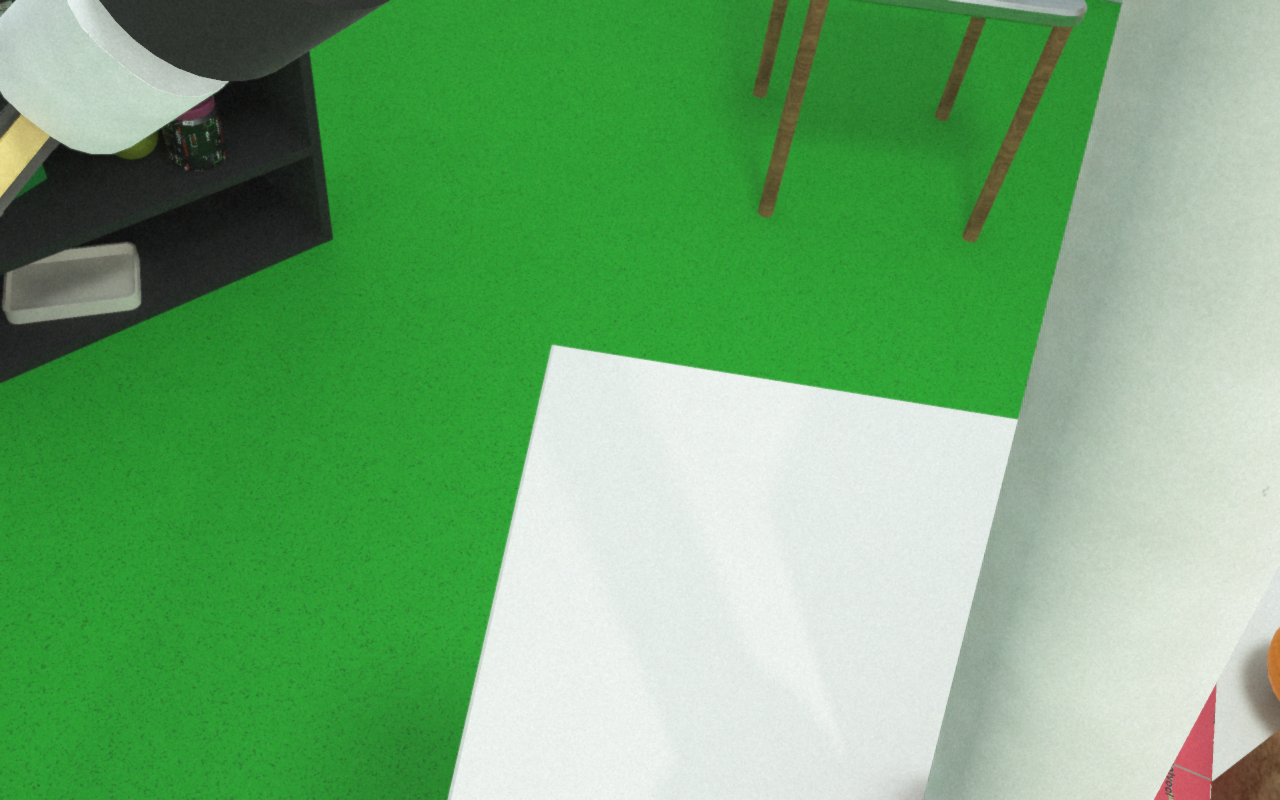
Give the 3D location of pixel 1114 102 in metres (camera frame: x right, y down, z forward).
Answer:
(0.064, -0.040, 0.149)

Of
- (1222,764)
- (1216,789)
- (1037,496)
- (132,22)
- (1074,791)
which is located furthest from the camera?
(1222,764)

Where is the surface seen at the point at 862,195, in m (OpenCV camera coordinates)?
(0.417, -0.384, 2.057)

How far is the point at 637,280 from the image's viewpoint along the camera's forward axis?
1.834 m

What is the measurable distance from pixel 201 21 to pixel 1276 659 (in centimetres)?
63.7

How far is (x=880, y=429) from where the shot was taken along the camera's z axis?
0.752 m

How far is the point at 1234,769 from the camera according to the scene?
0.453 meters

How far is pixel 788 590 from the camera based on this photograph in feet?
2.162

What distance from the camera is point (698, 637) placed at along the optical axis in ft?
2.071

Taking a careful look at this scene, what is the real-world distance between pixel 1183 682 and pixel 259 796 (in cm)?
120.5

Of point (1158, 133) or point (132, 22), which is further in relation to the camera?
point (132, 22)

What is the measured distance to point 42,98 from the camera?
1.024ft

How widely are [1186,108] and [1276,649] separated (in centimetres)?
60.2

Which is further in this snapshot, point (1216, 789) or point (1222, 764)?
point (1222, 764)

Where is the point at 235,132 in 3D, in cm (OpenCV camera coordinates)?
(-61.2, -40.5, 166.0)

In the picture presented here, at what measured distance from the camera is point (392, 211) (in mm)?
1876

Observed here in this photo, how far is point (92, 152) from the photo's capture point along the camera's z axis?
0.336 meters

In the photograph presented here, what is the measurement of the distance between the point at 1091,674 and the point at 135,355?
1629 millimetres

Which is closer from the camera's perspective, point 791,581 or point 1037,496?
point 1037,496

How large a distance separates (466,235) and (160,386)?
551mm

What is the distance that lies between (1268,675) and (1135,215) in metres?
0.604

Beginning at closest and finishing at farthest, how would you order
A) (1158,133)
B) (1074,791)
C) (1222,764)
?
1. (1158,133)
2. (1074,791)
3. (1222,764)

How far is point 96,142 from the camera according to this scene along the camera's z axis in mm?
328
